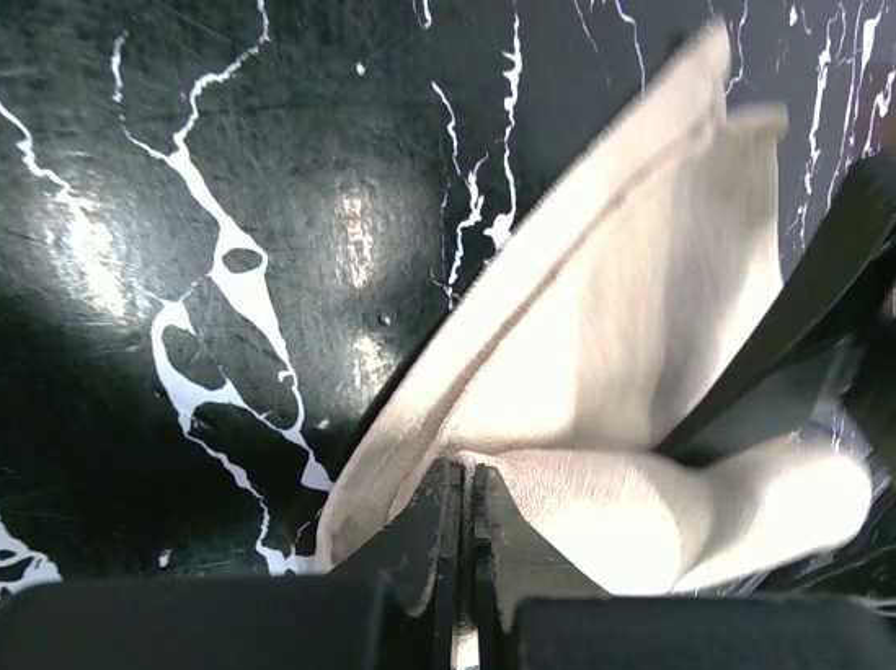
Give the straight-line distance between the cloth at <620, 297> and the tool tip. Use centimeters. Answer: 8.2 cm
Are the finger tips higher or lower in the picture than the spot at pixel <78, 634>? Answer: higher
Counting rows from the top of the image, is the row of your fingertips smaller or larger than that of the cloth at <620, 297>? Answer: larger
